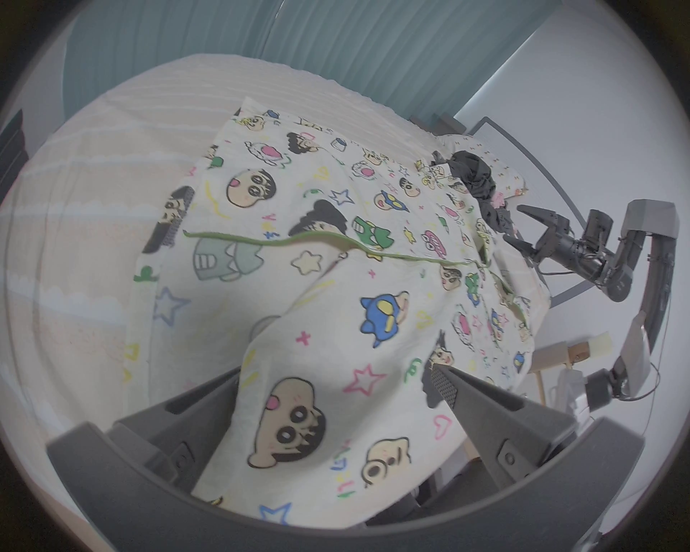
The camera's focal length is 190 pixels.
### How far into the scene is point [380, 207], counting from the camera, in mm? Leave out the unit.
216

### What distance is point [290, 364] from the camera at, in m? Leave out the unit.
0.093

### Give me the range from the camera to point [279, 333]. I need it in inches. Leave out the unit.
3.8

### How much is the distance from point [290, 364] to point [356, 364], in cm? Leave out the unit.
4.1

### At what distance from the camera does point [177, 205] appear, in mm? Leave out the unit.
103

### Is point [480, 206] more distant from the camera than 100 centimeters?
No.

